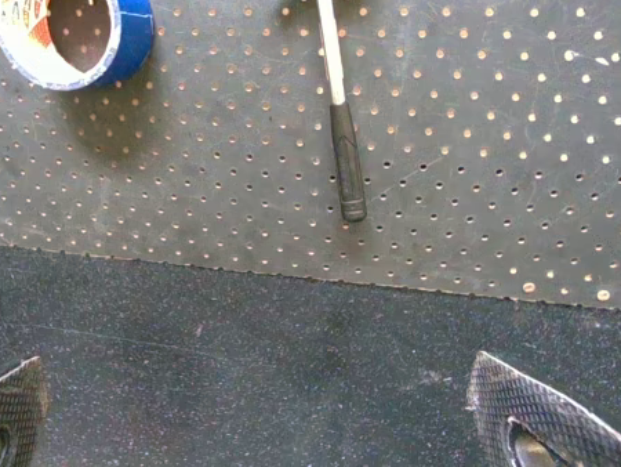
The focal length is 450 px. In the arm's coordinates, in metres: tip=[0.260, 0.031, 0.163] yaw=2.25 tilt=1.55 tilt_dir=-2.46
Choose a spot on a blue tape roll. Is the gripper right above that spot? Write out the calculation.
Blue tape roll: pixel (73, 22)
Going straight down, the gripper lands: below the image
Error right in the image ≈ -0.139 m
Error up in the image ≈ 0.285 m
Image right, in the arm's axes = (cos(yaw), sin(yaw)) = (cos(2.25), sin(2.25)) = (-0.628, 0.778)
Image up, in the arm's axes = (-sin(yaw), cos(yaw)) = (-0.778, -0.628)
Move = error right * image right + error up * image up = -0.139 * (-0.628, 0.778) + 0.285 * (-0.778, -0.628) = (-0.134, -0.287) m
Target = tip + move = (0.260, 0.031) + (-0.134, -0.287) = (0.126, -0.256) m
Length of the move = sqrt((-0.134)^2 + (-0.287)^2) = 0.317 m
Lined up (within 0.02 m)? 0.317 >= 0.02, so no
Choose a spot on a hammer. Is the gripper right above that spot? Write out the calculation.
Hammer: pixel (347, 156)
Going straight down, the gripper lands: below the image
Error right in the image ≈ 0.060 m
Error up in the image ≈ 0.238 m
Image right, in the arm's axes = (cos(yaw), sin(yaw)) = (cos(2.25), sin(2.25)) = (-0.628, 0.778)
Image up, in the arm's axes = (-sin(yaw), cos(yaw)) = (-0.778, -0.628)
Move = error right * image right + error up * image up = 0.060 * (-0.628, 0.778) + 0.238 * (-0.778, -0.628) = (-0.223, -0.103) m
Target = tip + move = (0.260, 0.031) + (-0.223, -0.103) = (0.037, -0.072) m
Length of the move = sqrt((-0.223)^2 + (-0.103)^2) = 0.246 m
Lined up (within 0.02 m)? 0.246 >= 0.02, so no
